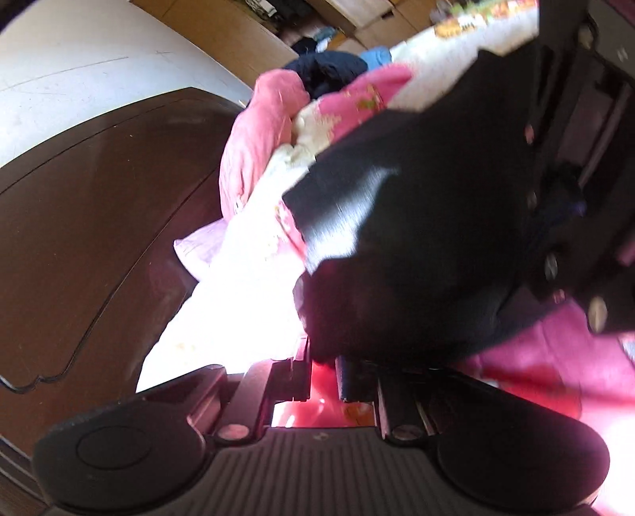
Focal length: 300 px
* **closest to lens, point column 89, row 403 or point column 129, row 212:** point column 89, row 403
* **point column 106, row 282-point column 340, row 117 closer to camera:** point column 106, row 282
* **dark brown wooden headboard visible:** true
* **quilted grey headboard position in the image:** no quilted grey headboard in this image
